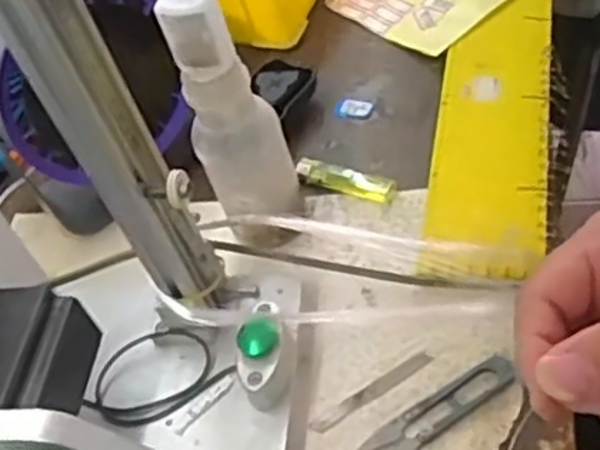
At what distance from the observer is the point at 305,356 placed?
51.8 cm

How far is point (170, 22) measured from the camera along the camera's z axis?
0.451 m

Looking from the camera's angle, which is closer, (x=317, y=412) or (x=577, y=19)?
(x=317, y=412)

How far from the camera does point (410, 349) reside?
50.2 cm

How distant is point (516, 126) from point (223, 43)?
0.235m

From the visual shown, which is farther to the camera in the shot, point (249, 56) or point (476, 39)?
point (249, 56)

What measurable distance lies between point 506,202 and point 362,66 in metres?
0.200

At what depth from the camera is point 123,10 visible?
555mm

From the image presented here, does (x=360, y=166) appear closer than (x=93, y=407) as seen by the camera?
No

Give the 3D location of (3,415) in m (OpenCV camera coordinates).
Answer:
(-0.099, 0.063, 0.283)

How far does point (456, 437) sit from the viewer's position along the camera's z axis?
45.8 centimetres

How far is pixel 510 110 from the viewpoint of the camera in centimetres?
59.3

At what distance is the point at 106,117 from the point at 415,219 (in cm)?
24.9

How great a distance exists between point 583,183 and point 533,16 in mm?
775

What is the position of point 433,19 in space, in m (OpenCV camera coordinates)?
(0.114, -0.175, 0.681)

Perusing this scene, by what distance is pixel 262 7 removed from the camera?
67.5cm

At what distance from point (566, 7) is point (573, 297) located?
662mm

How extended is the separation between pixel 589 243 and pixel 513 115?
30.5cm

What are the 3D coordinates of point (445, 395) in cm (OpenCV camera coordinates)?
(8.4, 9.8, 47.4)

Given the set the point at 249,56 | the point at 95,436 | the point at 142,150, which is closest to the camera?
the point at 95,436

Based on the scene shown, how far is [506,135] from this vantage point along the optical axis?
578 millimetres

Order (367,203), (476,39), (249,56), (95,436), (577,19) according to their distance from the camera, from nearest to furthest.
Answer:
(95,436)
(367,203)
(476,39)
(249,56)
(577,19)

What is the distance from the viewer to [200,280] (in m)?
0.492
